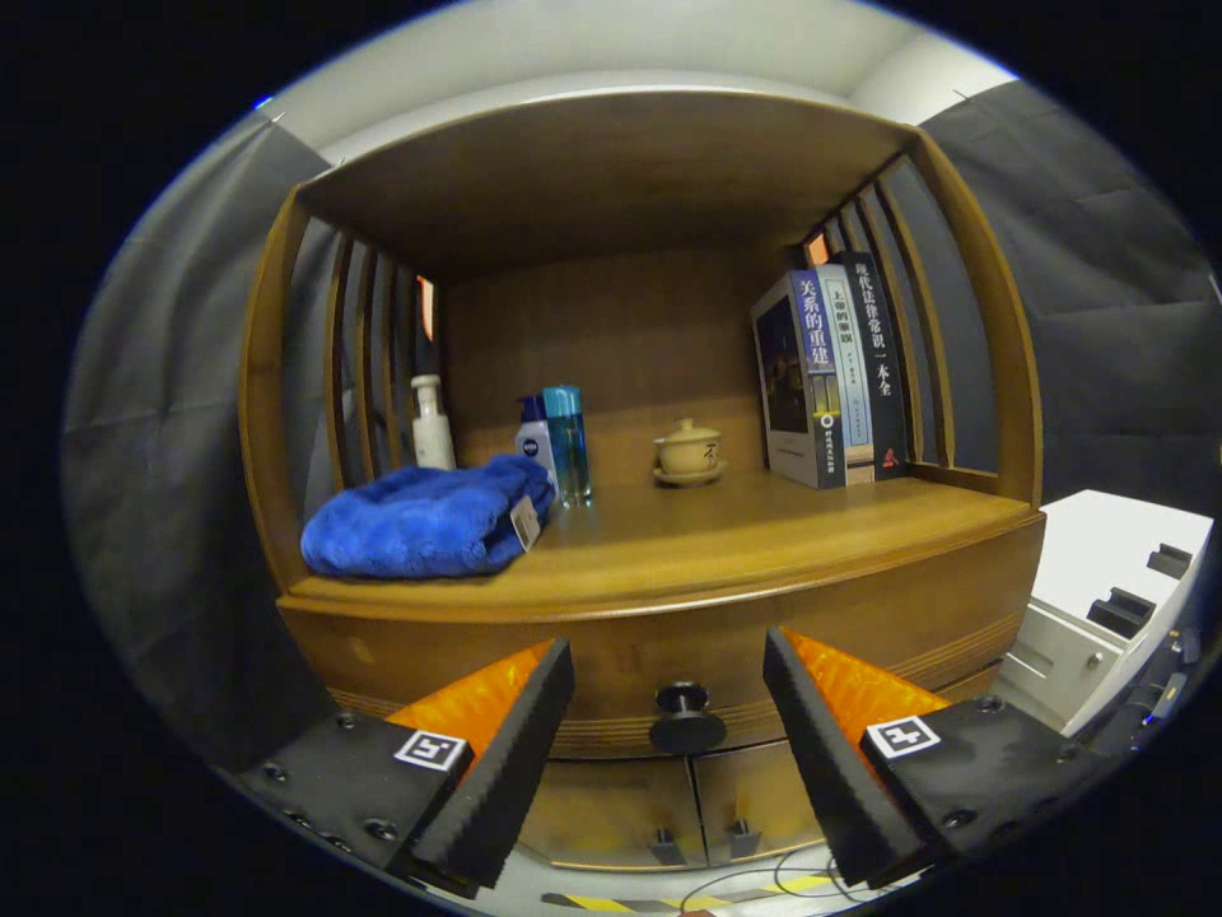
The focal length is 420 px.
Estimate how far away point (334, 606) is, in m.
0.20
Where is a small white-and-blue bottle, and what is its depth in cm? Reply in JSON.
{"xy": [532, 438], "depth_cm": 47.8}
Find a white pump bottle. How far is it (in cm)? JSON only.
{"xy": [429, 427], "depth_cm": 43.0}
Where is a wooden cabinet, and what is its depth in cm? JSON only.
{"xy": [653, 599], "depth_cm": 20.6}
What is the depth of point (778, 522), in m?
0.30
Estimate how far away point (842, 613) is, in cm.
20.8
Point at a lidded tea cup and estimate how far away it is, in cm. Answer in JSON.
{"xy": [690, 452], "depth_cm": 47.6}
